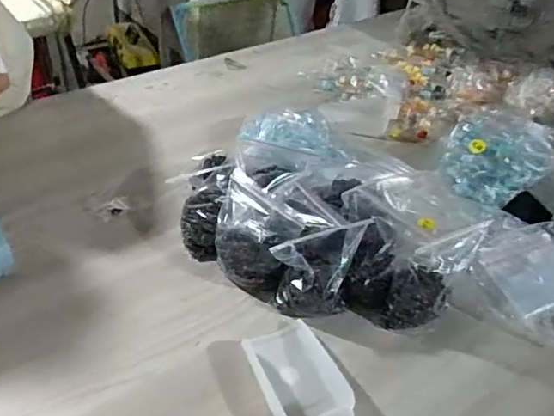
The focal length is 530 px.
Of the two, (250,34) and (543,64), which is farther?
(250,34)

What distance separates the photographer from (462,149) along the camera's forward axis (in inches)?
41.18

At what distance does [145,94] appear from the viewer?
4.215 feet

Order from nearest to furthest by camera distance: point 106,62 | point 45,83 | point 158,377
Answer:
point 158,377 < point 45,83 < point 106,62

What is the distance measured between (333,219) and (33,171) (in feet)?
1.914

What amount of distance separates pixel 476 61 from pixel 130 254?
3.579 feet

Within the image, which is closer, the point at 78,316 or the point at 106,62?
the point at 78,316

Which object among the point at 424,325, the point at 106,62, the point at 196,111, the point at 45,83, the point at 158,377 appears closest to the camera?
the point at 158,377

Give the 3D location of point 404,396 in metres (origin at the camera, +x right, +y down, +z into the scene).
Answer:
(0.186, 0.275, 0.773)

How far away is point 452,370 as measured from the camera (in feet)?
2.599

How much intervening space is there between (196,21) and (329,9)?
0.660m

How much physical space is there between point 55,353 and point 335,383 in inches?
16.20

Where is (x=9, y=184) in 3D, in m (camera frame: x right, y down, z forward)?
(-0.494, -0.043, 0.958)

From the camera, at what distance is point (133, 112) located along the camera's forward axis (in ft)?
4.068

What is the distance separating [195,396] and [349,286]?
0.288m

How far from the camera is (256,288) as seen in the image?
86.1 centimetres

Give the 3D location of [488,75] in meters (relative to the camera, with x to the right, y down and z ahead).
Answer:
(0.551, -0.345, 1.440)

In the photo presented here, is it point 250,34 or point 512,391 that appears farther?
point 250,34

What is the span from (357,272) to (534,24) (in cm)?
98.0

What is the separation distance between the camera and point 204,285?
0.883m

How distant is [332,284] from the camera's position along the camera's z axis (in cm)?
79.5

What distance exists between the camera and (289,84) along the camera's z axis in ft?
4.383

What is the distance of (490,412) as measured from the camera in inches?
29.18
